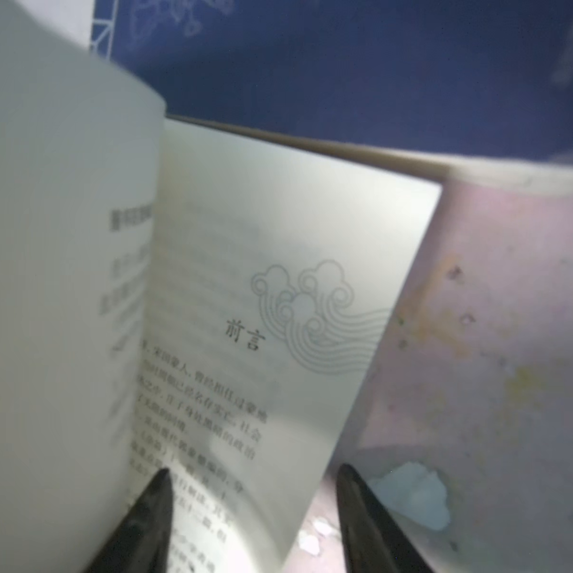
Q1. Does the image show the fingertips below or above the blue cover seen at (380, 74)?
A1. below

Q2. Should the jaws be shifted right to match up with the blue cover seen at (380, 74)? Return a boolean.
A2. true

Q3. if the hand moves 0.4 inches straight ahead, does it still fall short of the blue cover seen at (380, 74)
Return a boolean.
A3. true

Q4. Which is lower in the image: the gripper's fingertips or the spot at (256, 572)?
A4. the spot at (256, 572)

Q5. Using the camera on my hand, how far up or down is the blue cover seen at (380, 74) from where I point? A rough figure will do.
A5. up by 4 inches

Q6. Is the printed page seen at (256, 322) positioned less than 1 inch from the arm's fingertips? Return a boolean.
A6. false

